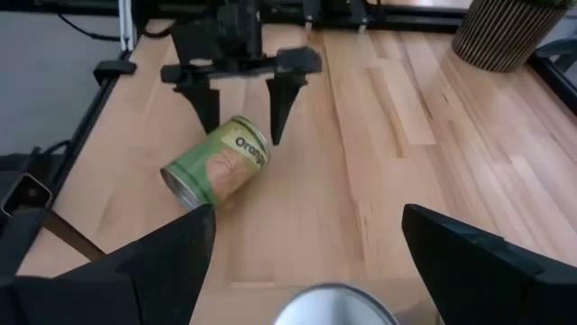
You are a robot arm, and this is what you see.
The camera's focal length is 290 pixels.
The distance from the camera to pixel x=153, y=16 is fifty-six centimetres.
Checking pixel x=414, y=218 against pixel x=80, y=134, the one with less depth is pixel x=414, y=218.
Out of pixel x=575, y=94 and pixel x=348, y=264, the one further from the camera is pixel x=575, y=94.
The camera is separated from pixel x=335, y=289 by fifteen centimetres.
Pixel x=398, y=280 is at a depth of twenty-nine centimetres.
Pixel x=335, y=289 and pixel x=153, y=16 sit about sixty-one centimetres from each other.
